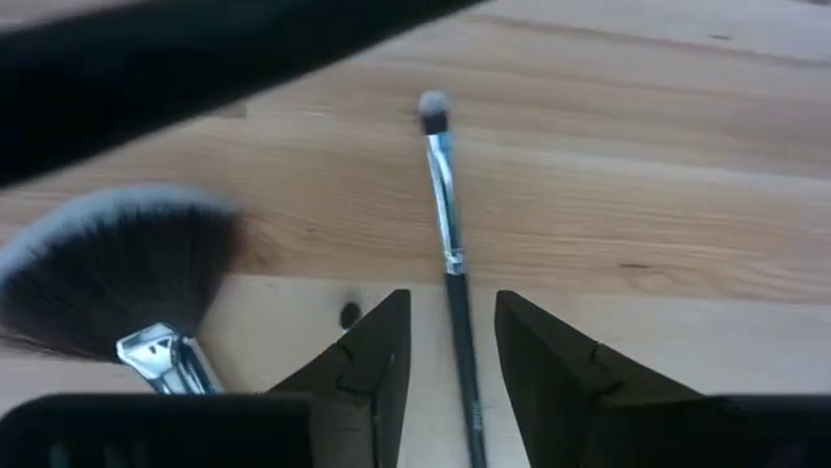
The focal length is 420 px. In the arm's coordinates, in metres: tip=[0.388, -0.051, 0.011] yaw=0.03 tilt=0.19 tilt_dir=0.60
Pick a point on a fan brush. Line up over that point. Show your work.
Fan brush: at (118, 281)
Going straight down, the gripper lands at: (440, 283)
Gap right in the picture ≈ -0.092 m
Gap up in the picture ≈ 0.006 m
Picture right, in the arm's axes = (cos(yaw), sin(yaw)) = (cos(0.03), sin(0.03)) = (1.000, 0.030)
Picture up, in the arm's axes = (-sin(yaw), cos(yaw)) = (-0.030, 1.000)
Move = gap right × picture right + gap up × picture up = -0.092 × (1.000, 0.030) + 0.006 × (-0.030, 1.000) = (-0.092, 0.003) m
Goal = tip + move = (0.388, -0.051) + (-0.092, 0.003) = (0.296, -0.048) m
Distance to move = √((-0.092)² + 0.003²) = 0.092 m
Lined up to begin with (within 0.02 m)? 0.092 ≥ 0.02, so no
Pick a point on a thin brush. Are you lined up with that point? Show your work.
Thin brush: at (447, 234)
Going straight down, the gripper lands at: (440, 283)
Gap right in the picture ≈ 0.001 m
Gap up in the picture ≈ 0.015 m
Picture right, in the arm's axes = (cos(yaw), sin(yaw)) = (cos(0.03), sin(0.03)) = (1.000, 0.030)
Picture up, in the arm's axes = (-sin(yaw), cos(yaw)) = (-0.030, 1.000)
Move = gap right × picture right + gap up × picture up = 0.001 × (1.000, 0.030) + 0.015 × (-0.030, 1.000) = (0.001, 0.015) m
Goal = tip + move = (0.388, -0.051) + (0.001, 0.015) = (0.389, -0.036) m
Distance to move = √(0.001² + 0.015²) = 0.015 m
Lined up (within 0.02 m)? 0.015 < 0.02, so yes
